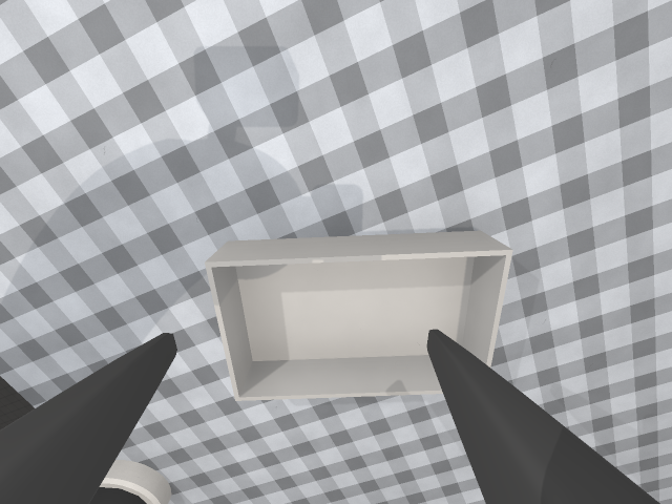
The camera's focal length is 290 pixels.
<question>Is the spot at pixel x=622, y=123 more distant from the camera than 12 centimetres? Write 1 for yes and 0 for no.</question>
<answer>1</answer>
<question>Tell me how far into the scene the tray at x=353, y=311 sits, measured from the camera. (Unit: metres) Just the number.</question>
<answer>0.226</answer>
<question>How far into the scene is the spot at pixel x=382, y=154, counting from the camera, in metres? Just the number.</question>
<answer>0.188</answer>
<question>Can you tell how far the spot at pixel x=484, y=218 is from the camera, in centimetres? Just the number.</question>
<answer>20.3</answer>
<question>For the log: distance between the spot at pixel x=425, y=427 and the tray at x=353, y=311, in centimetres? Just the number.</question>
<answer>15.2</answer>
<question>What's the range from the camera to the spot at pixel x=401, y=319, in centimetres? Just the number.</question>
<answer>22.9</answer>
